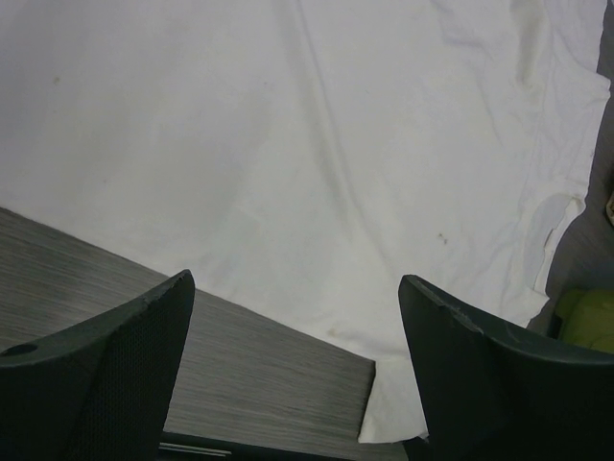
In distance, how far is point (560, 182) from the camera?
0.536 meters

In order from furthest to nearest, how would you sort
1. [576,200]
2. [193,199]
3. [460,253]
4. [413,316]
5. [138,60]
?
[576,200] > [460,253] > [193,199] > [138,60] > [413,316]

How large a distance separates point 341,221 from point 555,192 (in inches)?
14.95

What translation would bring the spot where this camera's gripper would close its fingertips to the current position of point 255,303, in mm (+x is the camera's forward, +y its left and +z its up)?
(163, 40, -41)

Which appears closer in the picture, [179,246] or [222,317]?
[179,246]

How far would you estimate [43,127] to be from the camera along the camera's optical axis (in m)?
0.220

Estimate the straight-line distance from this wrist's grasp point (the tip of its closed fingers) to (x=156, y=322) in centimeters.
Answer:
5.8

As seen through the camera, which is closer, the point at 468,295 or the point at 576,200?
the point at 468,295

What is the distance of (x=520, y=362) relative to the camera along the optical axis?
6.9 centimetres

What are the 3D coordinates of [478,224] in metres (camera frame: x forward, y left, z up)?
(0.449, -0.204, 0.010)

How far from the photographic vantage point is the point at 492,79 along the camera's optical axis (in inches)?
16.60

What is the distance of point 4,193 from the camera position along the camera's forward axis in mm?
215

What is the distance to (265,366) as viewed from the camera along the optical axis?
32.8 cm

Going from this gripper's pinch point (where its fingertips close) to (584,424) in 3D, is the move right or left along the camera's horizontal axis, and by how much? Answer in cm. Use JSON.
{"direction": "right", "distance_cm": 4.6}

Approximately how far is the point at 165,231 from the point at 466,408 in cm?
22.8

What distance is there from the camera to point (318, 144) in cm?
31.8

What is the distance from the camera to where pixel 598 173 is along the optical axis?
23.44 inches

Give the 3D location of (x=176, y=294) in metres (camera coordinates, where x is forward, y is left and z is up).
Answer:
(0.127, 0.044, -0.021)

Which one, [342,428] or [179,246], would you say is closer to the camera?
[179,246]

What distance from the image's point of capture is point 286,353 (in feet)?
1.107

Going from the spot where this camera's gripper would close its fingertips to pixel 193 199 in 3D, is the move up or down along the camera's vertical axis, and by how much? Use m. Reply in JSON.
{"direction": "up", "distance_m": 0.042}

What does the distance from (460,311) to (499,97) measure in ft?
1.370

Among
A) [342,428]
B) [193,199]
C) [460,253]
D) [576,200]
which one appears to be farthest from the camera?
[576,200]

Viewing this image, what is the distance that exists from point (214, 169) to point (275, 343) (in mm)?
158

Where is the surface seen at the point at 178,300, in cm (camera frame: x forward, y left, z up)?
(12.9, 4.4, -2.3)

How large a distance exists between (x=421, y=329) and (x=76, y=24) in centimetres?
25.2

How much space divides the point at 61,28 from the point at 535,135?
20.30 inches
